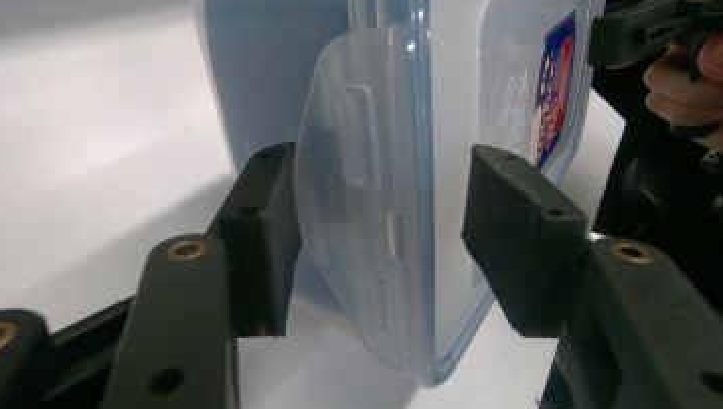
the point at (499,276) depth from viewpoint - 4 in.
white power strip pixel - Not in view.
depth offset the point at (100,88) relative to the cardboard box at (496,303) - Cardboard box not visible.
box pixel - (412,150)
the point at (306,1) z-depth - 4 in.
